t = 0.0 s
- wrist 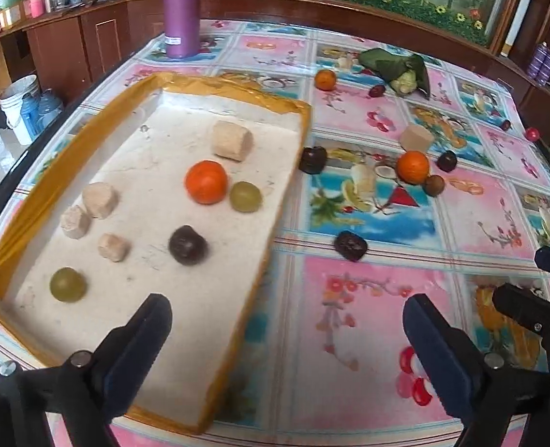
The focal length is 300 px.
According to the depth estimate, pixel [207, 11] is 1.035 metres from the camera.
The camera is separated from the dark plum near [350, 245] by 0.214 metres.
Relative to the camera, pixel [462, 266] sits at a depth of 0.226 metres.
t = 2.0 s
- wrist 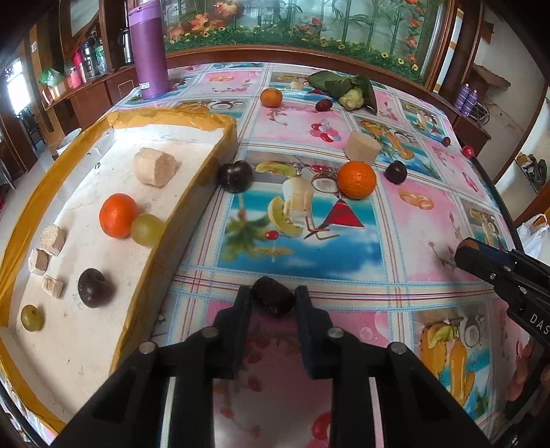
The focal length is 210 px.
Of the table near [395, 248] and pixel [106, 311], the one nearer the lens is pixel [106, 311].
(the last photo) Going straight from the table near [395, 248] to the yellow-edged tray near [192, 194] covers 0.159 metres.
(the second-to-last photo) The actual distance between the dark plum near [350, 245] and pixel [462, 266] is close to 0.115 metres.
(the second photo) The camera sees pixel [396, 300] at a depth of 0.131 metres.
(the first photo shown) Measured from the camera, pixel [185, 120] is 0.301 metres away.
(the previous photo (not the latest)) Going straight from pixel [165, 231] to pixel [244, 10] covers 1.221 metres.
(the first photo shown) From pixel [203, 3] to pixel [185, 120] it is 1.113 metres.
